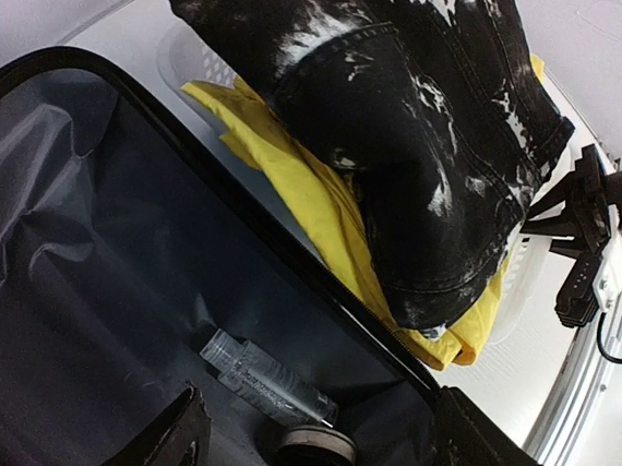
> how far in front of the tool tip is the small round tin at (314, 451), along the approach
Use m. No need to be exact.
~0.08 m
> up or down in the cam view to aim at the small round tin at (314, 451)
down
